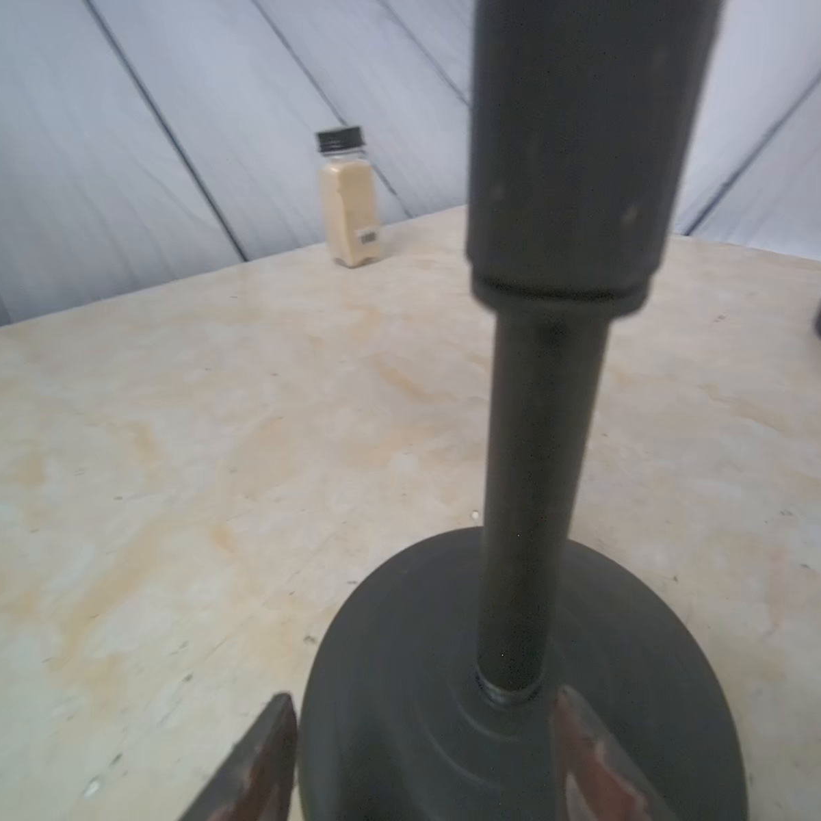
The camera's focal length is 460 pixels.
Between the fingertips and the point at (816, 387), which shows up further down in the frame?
the fingertips
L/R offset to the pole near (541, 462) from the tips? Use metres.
0.017 m right
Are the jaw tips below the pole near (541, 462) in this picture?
yes
